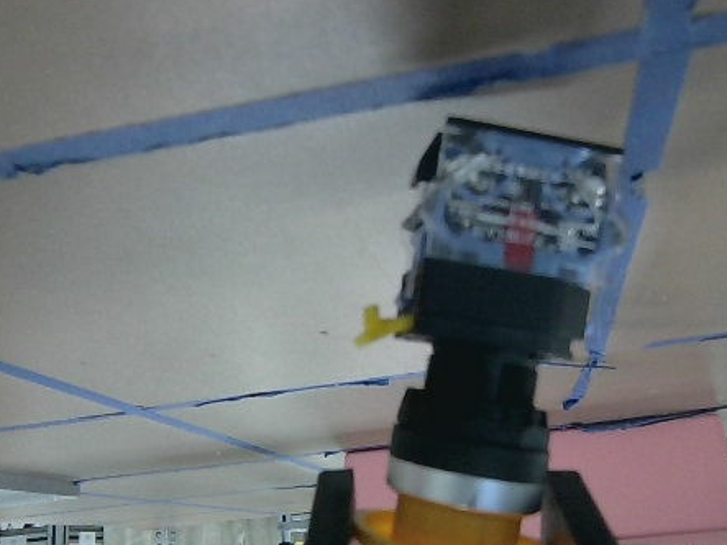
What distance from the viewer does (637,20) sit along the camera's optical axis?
13.6 cm

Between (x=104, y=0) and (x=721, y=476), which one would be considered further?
(x=721, y=476)

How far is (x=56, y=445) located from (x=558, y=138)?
1.455 ft

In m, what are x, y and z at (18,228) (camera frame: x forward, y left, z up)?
(0.196, 0.086, 0.011)

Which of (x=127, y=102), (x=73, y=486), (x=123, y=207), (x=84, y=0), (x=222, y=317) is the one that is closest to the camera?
(x=84, y=0)

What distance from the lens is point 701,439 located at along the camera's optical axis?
1.861 feet

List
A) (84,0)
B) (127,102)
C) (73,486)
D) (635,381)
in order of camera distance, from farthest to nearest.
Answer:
1. (73,486)
2. (635,381)
3. (127,102)
4. (84,0)

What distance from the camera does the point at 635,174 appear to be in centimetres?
19.1

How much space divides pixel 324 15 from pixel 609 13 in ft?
0.16

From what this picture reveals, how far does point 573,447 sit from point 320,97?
494mm

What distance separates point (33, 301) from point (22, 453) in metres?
0.31

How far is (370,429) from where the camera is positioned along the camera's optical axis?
0.52 m

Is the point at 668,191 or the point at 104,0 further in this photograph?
the point at 668,191

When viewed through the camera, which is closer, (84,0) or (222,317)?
(84,0)

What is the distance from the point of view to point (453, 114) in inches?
6.30

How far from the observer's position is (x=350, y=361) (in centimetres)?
34.4

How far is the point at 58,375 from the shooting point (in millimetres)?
328

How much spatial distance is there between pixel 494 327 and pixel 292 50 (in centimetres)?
6.0

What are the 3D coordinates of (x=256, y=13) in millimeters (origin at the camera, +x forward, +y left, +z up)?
(128, 17, 42)

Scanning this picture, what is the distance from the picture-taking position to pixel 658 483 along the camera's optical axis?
56.0 cm

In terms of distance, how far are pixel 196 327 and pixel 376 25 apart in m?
0.17

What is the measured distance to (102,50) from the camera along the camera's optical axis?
134 mm

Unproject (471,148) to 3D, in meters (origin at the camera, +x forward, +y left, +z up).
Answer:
(0.131, -0.018, 0.021)
